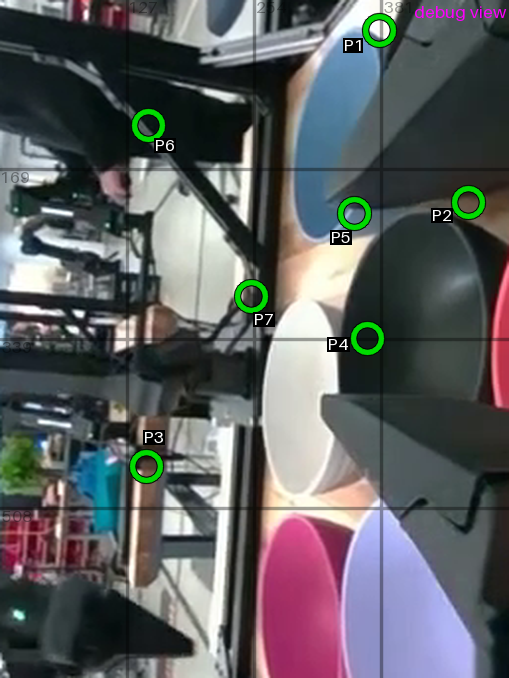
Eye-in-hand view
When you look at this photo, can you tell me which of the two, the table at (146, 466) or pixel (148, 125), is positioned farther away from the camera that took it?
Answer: table at (146, 466)
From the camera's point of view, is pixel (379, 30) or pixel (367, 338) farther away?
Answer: pixel (379, 30)
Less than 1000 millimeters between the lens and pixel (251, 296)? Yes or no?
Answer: yes
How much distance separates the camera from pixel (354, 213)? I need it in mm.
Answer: 417
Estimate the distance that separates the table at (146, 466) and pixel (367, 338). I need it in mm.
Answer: 1302
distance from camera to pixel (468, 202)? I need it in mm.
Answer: 428
